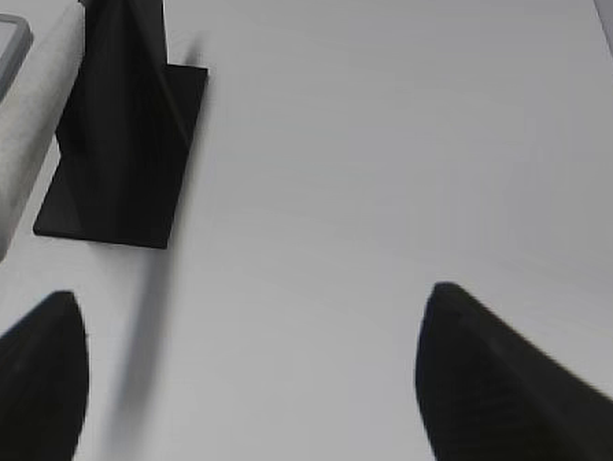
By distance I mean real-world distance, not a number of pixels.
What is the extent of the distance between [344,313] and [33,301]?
0.558ft

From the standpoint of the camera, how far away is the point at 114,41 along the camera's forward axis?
1.091 ft

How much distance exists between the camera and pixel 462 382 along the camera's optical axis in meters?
0.103

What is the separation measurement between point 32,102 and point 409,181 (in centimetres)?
25.7

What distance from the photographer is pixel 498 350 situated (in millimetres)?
94

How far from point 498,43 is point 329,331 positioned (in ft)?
0.959

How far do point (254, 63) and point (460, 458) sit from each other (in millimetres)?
422

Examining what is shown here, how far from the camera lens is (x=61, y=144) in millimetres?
321

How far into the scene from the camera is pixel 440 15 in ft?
1.793

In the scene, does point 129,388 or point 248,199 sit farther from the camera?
point 248,199

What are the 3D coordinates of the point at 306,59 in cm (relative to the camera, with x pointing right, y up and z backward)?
(0.0, 12.8, -49.9)

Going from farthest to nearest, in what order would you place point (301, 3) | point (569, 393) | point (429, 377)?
point (301, 3) > point (429, 377) > point (569, 393)

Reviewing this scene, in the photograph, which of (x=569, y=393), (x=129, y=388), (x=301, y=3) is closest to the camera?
(x=569, y=393)

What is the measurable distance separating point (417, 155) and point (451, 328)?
1.168 ft

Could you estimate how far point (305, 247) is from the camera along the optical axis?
400mm

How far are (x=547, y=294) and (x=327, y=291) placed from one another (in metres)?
0.128

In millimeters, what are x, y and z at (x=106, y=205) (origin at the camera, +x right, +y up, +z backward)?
(-109, 14, -361)

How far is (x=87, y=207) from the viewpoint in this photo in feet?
1.186

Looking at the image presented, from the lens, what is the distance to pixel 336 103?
475 millimetres

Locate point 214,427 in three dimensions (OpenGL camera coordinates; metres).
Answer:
(-0.045, -0.096, -0.332)

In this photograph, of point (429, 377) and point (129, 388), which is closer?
point (429, 377)

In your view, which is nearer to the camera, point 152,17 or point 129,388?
point 129,388

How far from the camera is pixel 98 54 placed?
0.309m
